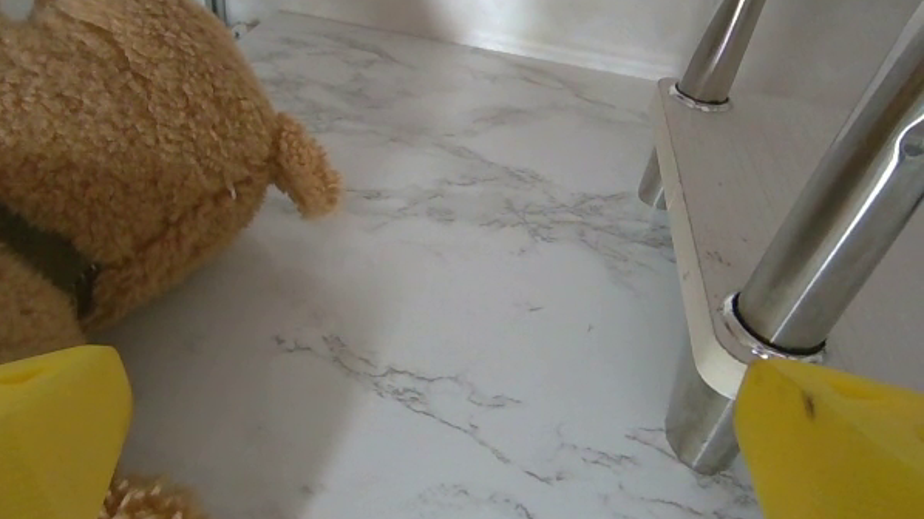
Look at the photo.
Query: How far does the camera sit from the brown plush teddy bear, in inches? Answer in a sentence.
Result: The brown plush teddy bear sits about 7.2 inches away.
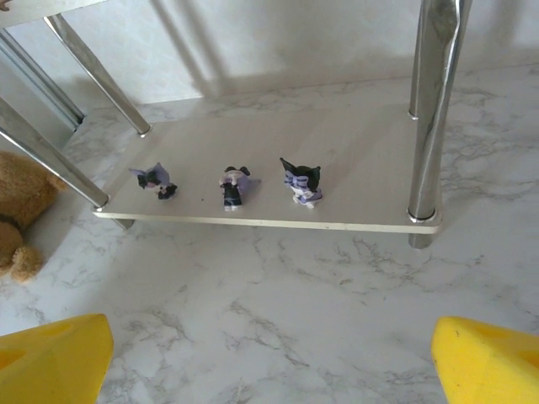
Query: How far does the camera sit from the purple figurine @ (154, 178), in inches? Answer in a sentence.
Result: The purple figurine @ (154, 178) sits about 17.3 inches away.
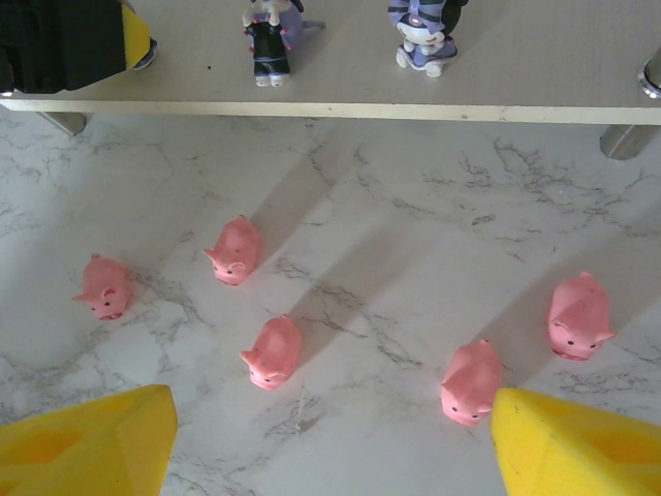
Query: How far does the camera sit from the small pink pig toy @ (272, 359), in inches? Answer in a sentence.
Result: The small pink pig toy @ (272, 359) sits about 10.1 inches away.
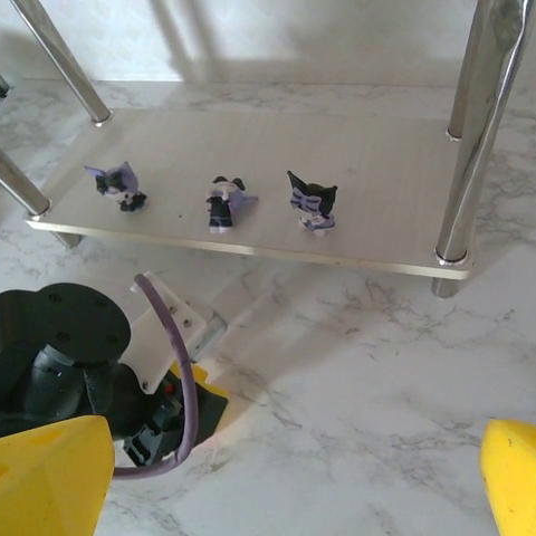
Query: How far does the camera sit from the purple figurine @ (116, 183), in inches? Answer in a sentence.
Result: The purple figurine @ (116, 183) sits about 17.4 inches away.
